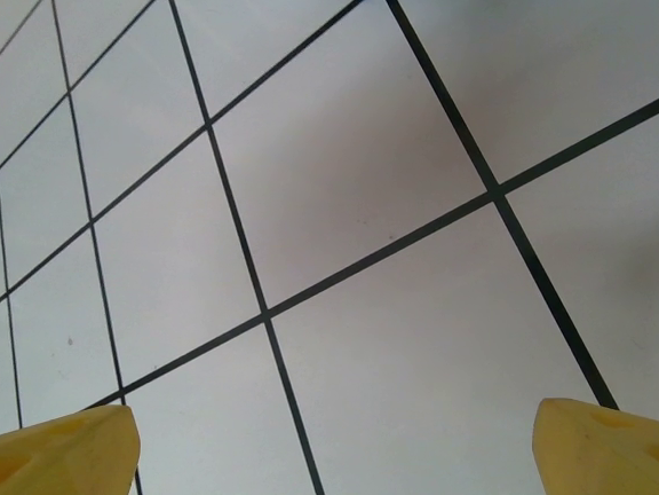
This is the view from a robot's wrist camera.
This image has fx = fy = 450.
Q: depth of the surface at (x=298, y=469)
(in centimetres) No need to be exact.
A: The depth is 17 cm.
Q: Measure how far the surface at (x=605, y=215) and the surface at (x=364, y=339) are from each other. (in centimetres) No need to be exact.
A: About 8 cm, straight-line.
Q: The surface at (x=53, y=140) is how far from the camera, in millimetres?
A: I'd estimate 296 mm.
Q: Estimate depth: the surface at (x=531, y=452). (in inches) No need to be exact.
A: The camera is 5 in from the surface at (x=531, y=452).
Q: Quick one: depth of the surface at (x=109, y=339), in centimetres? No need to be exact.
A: Close to 24 cm.
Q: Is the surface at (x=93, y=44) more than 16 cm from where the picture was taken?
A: yes
